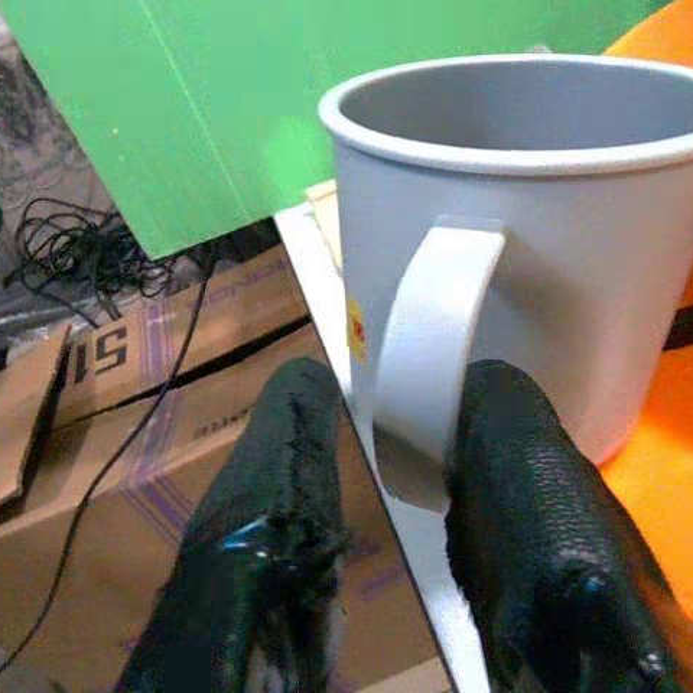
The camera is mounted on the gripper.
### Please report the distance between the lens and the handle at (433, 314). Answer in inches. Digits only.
3.2

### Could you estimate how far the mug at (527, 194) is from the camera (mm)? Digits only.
97

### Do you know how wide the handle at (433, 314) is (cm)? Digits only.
1.2

